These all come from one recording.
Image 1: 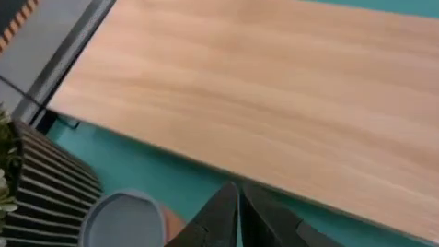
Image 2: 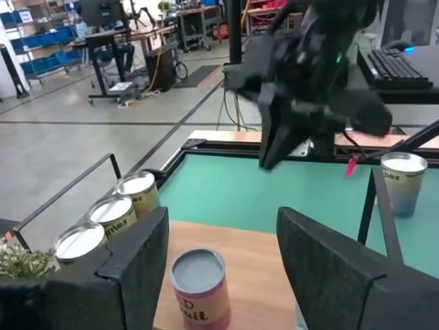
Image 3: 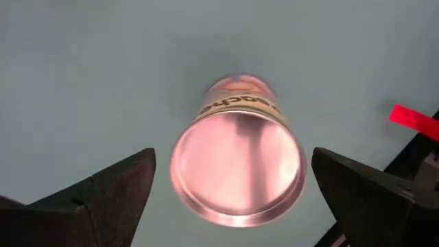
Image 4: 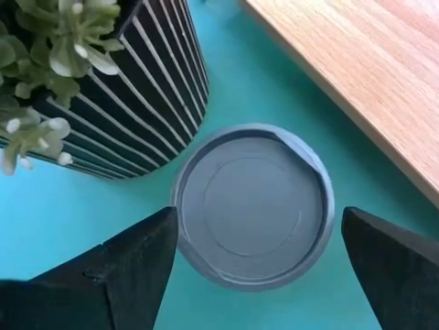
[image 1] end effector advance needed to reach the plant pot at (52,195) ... 4.1 inches
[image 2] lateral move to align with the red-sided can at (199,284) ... Left by 0.3 inches
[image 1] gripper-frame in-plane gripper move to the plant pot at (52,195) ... Left by 5.2 inches and down by 2.4 inches
